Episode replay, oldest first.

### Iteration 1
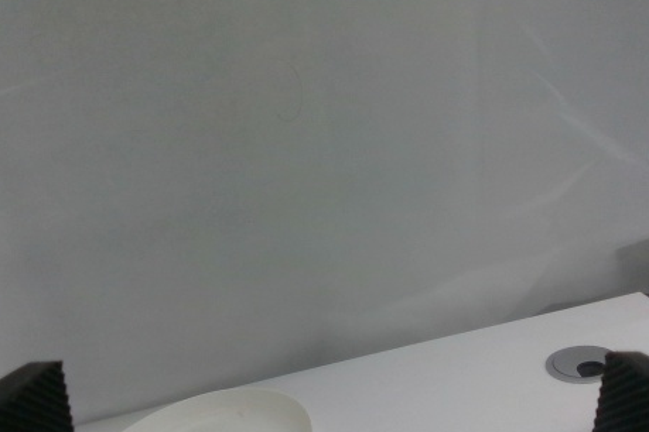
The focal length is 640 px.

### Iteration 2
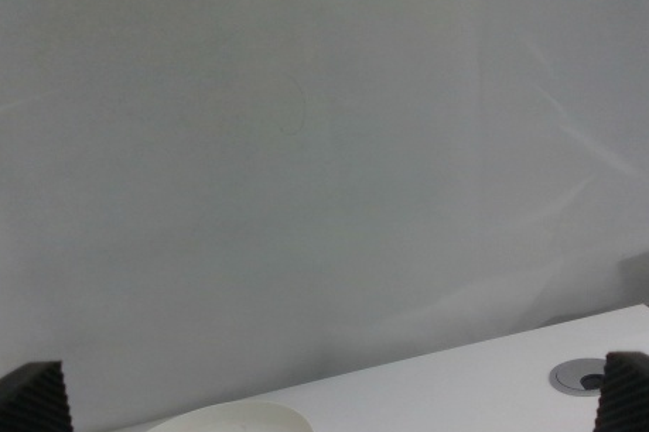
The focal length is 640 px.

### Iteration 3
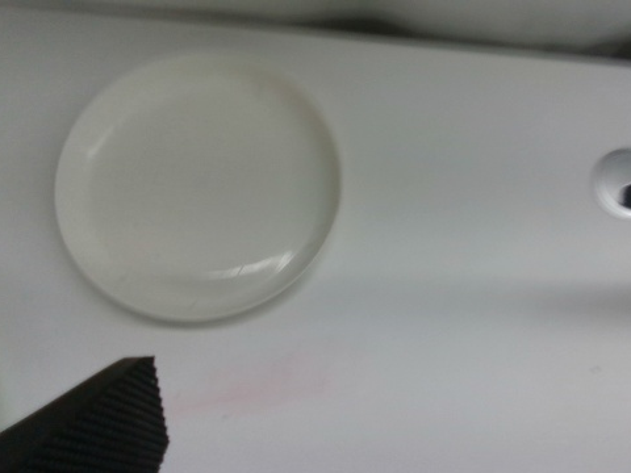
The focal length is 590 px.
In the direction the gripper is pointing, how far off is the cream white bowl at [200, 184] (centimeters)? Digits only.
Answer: 30.2
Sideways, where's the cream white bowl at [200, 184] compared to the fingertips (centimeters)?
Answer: left: 13.7
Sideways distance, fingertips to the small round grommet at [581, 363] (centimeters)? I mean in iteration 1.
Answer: right: 20.7
